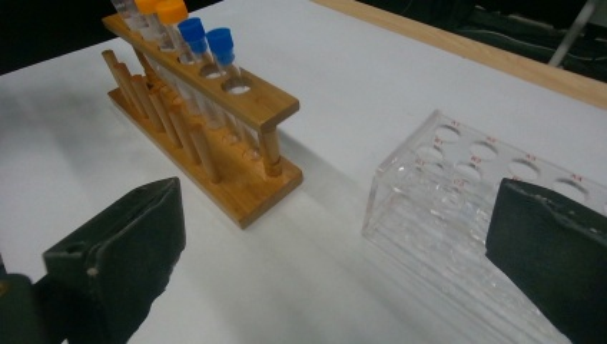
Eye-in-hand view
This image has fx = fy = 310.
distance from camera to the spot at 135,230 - 6.2 centimetres
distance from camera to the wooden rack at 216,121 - 28.9 centimetres
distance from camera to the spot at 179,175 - 27.9 centimetres
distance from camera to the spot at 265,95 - 21.1 centimetres
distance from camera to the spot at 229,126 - 29.5 centimetres
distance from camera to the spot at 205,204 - 25.8 centimetres
